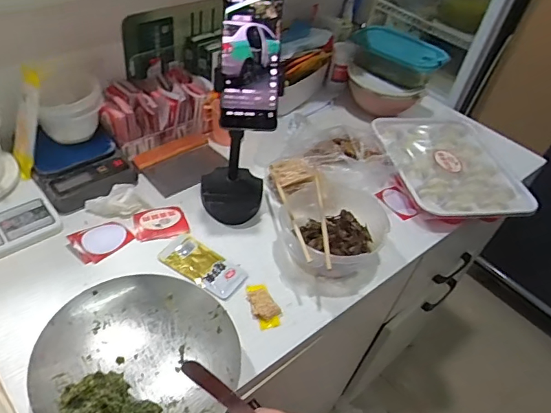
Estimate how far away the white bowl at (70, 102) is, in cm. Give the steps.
Edges: (71, 69), (71, 144)
Actual size ≈ 12.5 cm
Size in pixels = 144 - 69 = 75 px
Focal length ≈ 440 px
Distance from the camera = focal length × actual size / size in pixels = 440 × 12.5 / 75 = 73.3 cm
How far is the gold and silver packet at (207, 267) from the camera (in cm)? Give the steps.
Edges: (167, 244), (237, 289)
Actual size ≈ 12.1 cm
Size in pixels = √((237 - 167)² + (289 - 244)²) = 83 px
Distance from the camera = focal length × actual size / size in pixels = 440 × 12.1 / 83 = 64.1 cm
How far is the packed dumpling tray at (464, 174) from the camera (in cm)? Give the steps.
Edges: (372, 121), (538, 207)
Actual size ≈ 35.3 cm
Size in pixels = √((538 - 372)² + (207 - 121)²) = 187 px
Distance from the camera = focal length × actual size / size in pixels = 440 × 35.3 / 187 = 83.1 cm
